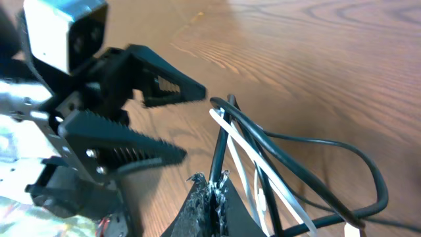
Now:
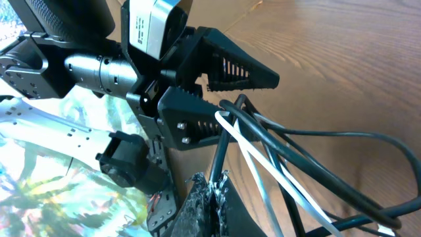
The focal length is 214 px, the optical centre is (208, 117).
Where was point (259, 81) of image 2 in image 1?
[189, 94]
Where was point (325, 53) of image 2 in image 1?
[259, 60]
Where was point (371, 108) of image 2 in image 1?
[297, 107]
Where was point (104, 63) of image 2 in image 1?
[14, 84]
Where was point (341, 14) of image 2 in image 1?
[269, 25]
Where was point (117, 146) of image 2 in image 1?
[52, 173]
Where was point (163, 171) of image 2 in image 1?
[112, 191]
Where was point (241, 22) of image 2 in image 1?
[184, 32]
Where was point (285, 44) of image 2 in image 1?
[224, 53]
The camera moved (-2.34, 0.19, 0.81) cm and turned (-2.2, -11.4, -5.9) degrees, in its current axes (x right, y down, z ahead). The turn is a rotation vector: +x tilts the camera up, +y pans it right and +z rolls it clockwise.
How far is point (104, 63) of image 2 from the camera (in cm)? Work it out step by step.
Same point in image 1: (14, 84)
Lens distortion: small
Corrected for the turn = (14, 84) rotated by (2.2, 11.4, 5.9) degrees = (83, 65)
Disparity in x = 83 - 104 = -21 px
Pixels from centre = 83 - 208 = -125 px
Depth = (focal length * move right - pixels from centre * move ahead) / disparity = (214 * (-2.34) - (-125) * 0.81) / (-21) = (-500.76 - (-101.25)) / (-21) = -399.51 / (-21) = 19.0 cm
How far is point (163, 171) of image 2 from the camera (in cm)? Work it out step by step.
Same point in image 1: (112, 191)
Lens distortion: small
Corrected for the turn = (112, 191) rotated by (2.2, 11.4, 5.9) degrees = (154, 170)
Disparity in x = 154 - 163 = -9 px, too small to triangulate
Depth ≈ 47.2 cm
